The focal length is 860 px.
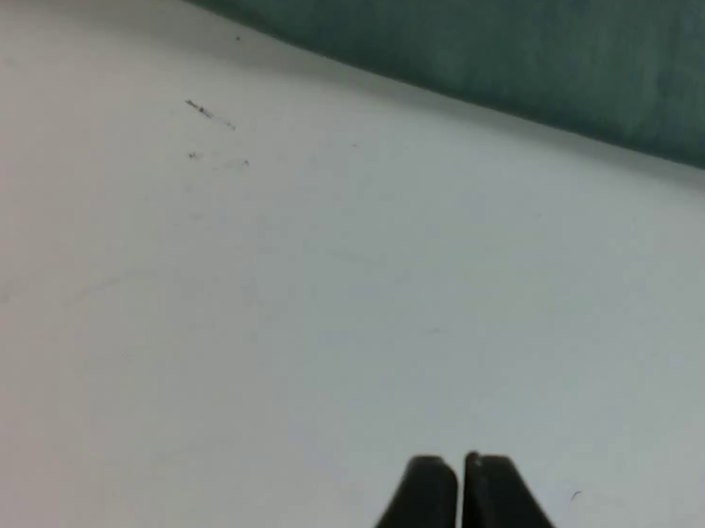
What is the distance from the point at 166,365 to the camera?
255mm

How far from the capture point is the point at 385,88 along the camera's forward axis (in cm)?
25.9

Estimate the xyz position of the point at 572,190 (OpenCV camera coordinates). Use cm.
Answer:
(7.2, -2.4, 28.0)

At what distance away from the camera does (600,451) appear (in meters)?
0.294

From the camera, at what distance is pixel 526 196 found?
10.86 inches

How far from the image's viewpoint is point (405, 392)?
0.896 ft

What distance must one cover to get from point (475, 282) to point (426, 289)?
1.7 cm

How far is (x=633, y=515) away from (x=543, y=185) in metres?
0.126

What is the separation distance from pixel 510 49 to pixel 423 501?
18.1 centimetres

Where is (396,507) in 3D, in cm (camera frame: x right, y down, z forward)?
(0.5, 2.8, 9.7)

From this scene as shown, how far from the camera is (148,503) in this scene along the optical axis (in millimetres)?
257

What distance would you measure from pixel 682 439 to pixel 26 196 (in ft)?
0.756

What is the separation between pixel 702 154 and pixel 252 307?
0.158 m

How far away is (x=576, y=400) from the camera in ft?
0.950

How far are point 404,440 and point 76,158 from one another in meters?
0.128

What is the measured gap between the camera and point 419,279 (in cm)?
27.0

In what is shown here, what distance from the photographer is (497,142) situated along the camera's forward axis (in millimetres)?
271

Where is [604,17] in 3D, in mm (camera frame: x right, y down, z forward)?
(72, -71, 245)
